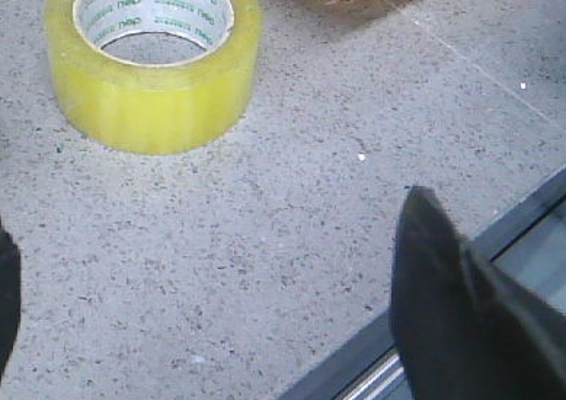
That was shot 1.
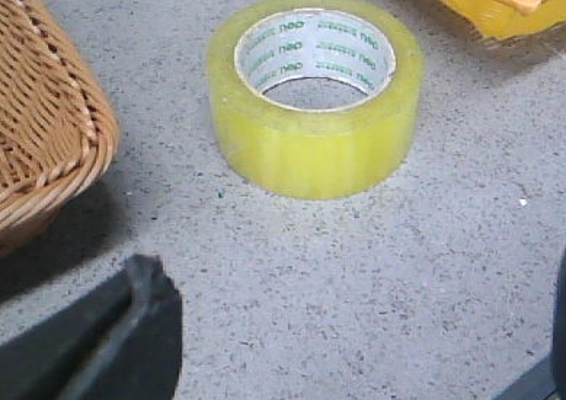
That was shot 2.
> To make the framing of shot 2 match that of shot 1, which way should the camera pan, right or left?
right
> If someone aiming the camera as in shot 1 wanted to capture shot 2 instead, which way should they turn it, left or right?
left
